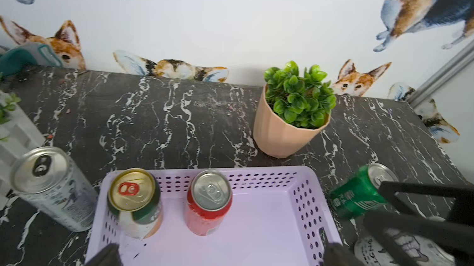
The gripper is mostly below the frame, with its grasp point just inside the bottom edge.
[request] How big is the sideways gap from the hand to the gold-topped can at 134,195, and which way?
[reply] About 11.3 cm left.
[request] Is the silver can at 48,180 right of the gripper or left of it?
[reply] That's left.
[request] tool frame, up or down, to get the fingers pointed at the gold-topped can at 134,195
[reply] The gripper should go down.
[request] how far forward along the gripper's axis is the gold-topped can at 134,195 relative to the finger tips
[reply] Approximately 14.0 cm.
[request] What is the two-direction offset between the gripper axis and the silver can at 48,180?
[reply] It's 19.1 cm left and 5.6 cm down.
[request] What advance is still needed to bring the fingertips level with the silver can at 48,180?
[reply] The silver can at 48,180: 12.0 cm.
